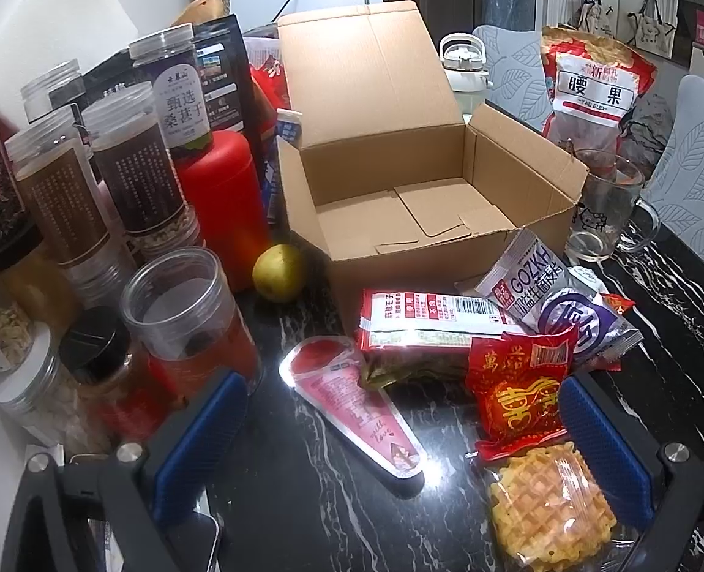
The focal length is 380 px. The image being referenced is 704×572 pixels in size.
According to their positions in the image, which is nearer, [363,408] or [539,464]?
[539,464]

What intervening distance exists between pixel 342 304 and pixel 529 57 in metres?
0.840

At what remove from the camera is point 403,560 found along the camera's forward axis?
0.193 metres

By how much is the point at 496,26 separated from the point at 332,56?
1940 mm

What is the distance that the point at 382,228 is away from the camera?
445mm

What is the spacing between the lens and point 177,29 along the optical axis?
224 mm

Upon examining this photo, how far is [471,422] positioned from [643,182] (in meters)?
0.291

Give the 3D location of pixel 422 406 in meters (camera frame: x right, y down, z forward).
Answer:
(0.053, 0.094, 0.277)

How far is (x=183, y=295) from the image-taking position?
0.280m

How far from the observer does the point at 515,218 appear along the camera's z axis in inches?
16.32

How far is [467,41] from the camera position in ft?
2.083

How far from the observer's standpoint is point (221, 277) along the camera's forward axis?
0.253m

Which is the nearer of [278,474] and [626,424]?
[626,424]

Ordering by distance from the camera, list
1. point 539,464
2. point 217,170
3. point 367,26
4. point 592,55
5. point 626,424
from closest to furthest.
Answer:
point 626,424 < point 539,464 < point 217,170 < point 592,55 < point 367,26

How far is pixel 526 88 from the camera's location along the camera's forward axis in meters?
0.747

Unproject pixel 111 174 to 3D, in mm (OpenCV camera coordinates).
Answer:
(-175, -74, 221)

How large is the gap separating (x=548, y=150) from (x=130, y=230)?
399 mm
